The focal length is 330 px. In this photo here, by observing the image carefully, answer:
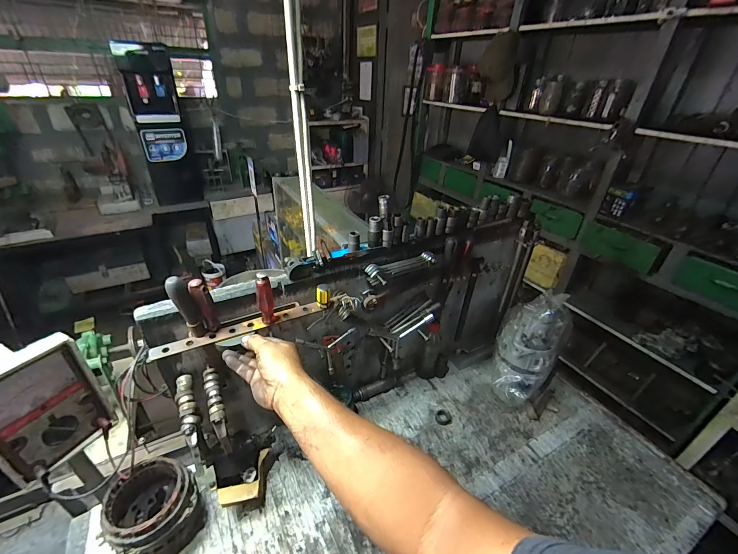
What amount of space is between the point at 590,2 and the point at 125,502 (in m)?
1.985

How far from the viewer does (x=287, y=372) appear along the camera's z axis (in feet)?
1.516

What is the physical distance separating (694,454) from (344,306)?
1294mm

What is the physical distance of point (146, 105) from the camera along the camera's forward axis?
88.03 inches

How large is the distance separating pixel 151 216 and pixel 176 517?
2.389 meters

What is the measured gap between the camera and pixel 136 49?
2.100m

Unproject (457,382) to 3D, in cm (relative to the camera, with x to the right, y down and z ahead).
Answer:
(24.1, 28.7, 90.2)

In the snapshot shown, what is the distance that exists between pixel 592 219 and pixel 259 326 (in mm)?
1441

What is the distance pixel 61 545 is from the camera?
2.014 feet

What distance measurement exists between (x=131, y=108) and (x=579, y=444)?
2975 millimetres

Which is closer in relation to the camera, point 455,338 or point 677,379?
point 455,338

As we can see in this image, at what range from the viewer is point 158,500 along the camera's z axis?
60.4cm

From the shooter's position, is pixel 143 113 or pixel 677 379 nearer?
pixel 677 379

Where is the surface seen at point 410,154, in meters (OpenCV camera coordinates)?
(0.286, -0.850, 2.293)

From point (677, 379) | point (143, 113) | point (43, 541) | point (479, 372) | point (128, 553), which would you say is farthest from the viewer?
point (143, 113)

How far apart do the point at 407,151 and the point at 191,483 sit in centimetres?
221.4

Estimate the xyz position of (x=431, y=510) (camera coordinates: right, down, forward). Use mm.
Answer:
(65, 244, 346)

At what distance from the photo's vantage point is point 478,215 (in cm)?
73.9

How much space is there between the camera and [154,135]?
230.2 cm

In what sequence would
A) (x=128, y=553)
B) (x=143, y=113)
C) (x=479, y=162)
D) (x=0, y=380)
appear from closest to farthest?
(x=0, y=380) < (x=128, y=553) < (x=479, y=162) < (x=143, y=113)

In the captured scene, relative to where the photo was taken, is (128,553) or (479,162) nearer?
(128,553)

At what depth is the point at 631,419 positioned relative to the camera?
1.432 metres

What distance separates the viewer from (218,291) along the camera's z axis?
1.799 ft
